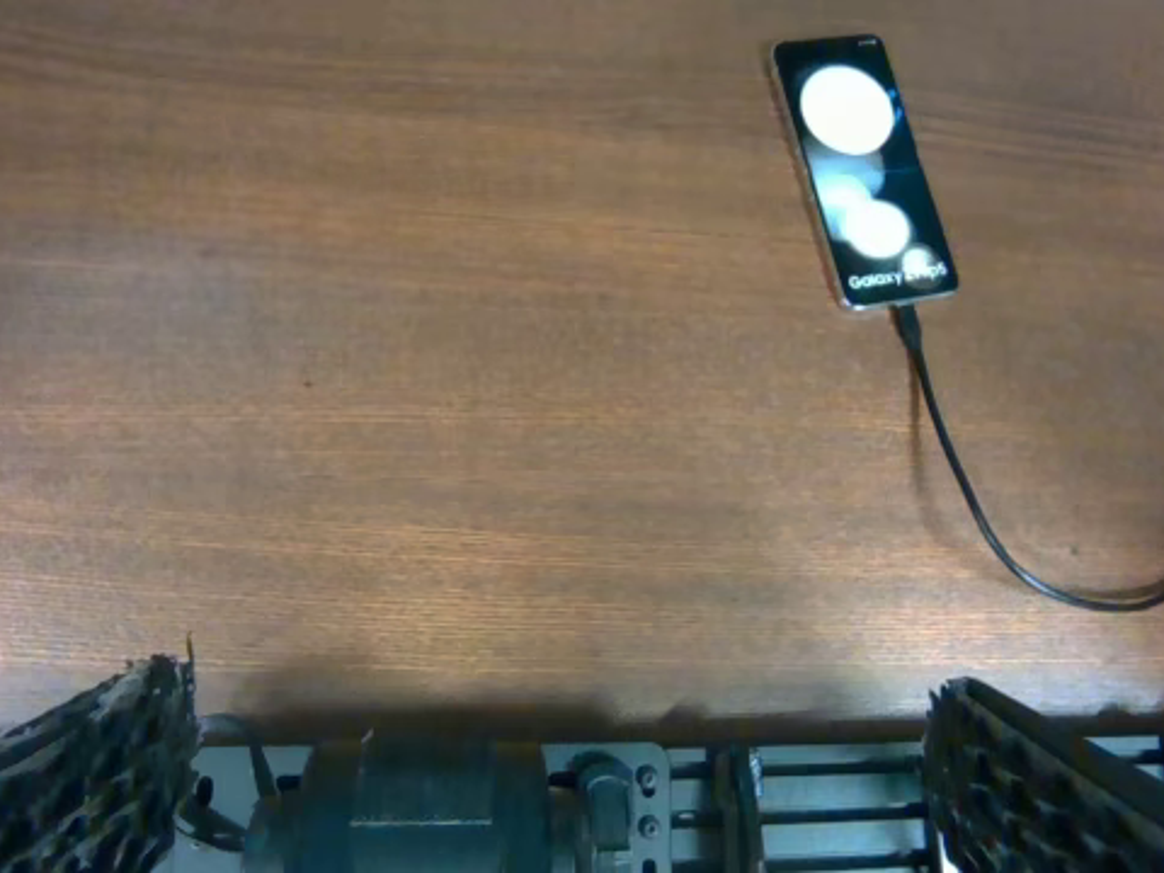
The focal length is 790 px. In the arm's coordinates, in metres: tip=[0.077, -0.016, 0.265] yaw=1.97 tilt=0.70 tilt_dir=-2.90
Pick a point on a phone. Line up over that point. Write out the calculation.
Phone: at (891, 265)
Where the gripper would land: (492, 646)
Error right in the picture ≈ 0.211 m
Error up in the picture ≈ 0.203 m
Picture right, in the arm's axes = (cos(yaw), sin(yaw)) = (cos(1.97), sin(1.97)) = (-0.389, 0.921)
Picture up, in the arm's axes = (-sin(yaw), cos(yaw)) = (-0.921, -0.389)
Move = error right × picture right + error up × picture up = 0.211 × (-0.389, 0.921) + 0.203 × (-0.921, -0.389) = (-0.269, 0.115) m
New position = tip + move = (0.077, -0.016) + (-0.269, 0.115) = (-0.192, 0.099) m
Length of the move = √((-0.269)² + 0.115²) = 0.293 m
Already lined up (within 0.02 m)? 0.293 ≥ 0.02, so no
